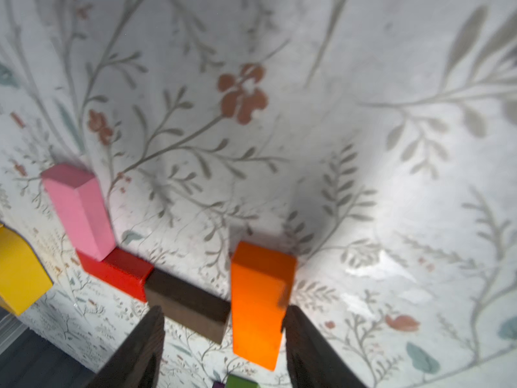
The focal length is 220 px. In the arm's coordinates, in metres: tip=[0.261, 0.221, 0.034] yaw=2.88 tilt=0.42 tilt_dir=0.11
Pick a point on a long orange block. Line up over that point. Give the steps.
Long orange block: pixel (262, 268)
Where the gripper would land: (242, 283)
Offset right in the picture ~ 0.007 m
Offset up in the picture ~ 0.011 m
Picture right, in the arm's axes = (cos(yaw), sin(yaw)) = (cos(2.88), sin(2.88)) = (-0.966, 0.259)
Picture up, in the arm's axes = (-sin(yaw), cos(yaw)) = (-0.259, -0.966)
Move = offset right * picture right + offset up * picture up = 0.007 * (-0.966, 0.259) + 0.011 * (-0.259, -0.966) = (-0.010, -0.009) m
New position = tip + move = (0.261, 0.221) + (-0.010, -0.009) = (0.251, 0.212) m
Distance to move = sqrt((-0.010)**2 + (-0.009)**2) = 0.013 m
Already lined up (within 0.02 m)? 0.013 < 0.02, so yes
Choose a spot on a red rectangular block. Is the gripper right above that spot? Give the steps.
Red rectangular block: pixel (122, 270)
Where the gripper would land: (242, 283)
Offset right in the picture ~ -0.088 m
Offset up in the picture ~ -0.036 m, ignoring height (the point only appears above the landing spot because of the viewpoint)
Picture right, in the arm's axes = (cos(yaw), sin(yaw)) = (cos(2.88), sin(2.88)) = (-0.966, 0.259)
Picture up, in the arm's axes = (-sin(yaw), cos(yaw)) = (-0.259, -0.966)
Move = offset right * picture right + offset up * picture up = -0.088 * (-0.966, 0.259) + (-0.036) * (-0.259, -0.966) = (0.094, 0.012) m
New position = tip + move = (0.261, 0.221) + (0.094, 0.012) = (0.355, 0.233) m
Distance to move = sqrt(0.094**2 + 0.012**2) = 0.095 m
Lined up (within 0.02 m)? 0.095 >= 0.02, so no
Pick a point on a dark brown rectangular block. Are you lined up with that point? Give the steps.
Dark brown rectangular block: pixel (191, 306)
Where the gripper would land: (242, 283)
Offset right in the picture ~ -0.034 m
Offset up in the picture ~ -0.044 m
Picture right, in the arm's axes = (cos(yaw), sin(yaw)) = (cos(2.88), sin(2.88)) = (-0.966, 0.259)
Picture up, in the arm's axes = (-sin(yaw), cos(yaw)) = (-0.259, -0.966)
Move = offset right * picture right + offset up * picture up = -0.034 * (-0.966, 0.259) + (-0.044) * (-0.259, -0.966) = (0.044, 0.034) m
New position = tip + move = (0.261, 0.221) + (0.044, 0.034) = (0.305, 0.255) m
Distance to move = sqrt(0.044**2 + 0.034**2) = 0.056 m
Lined up (within 0.02 m)? 0.056 >= 0.02, so no
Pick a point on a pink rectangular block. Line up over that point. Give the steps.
Pink rectangular block: pixel (73, 188)
Where the gripper would land: (242, 283)
Offset right in the picture ~ -0.100 m
Offset up in the picture ~ 0.027 m
Picture right, in the arm's axes = (cos(yaw), sin(yaw)) = (cos(2.88), sin(2.88)) = (-0.966, 0.259)
Picture up, in the arm's axes = (-sin(yaw), cos(yaw)) = (-0.259, -0.966)
Move = offset right * picture right + offset up * picture up = -0.100 * (-0.966, 0.259) + 0.027 * (-0.259, -0.966) = (0.090, -0.052) m
New position = tip + move = (0.261, 0.221) + (0.090, -0.052) = (0.351, 0.169) m
Distance to move = sqrt(0.090**2 + (-0.052)**2) = 0.104 m
Already lined up (within 0.02 m)? 0.104 >= 0.02, so no
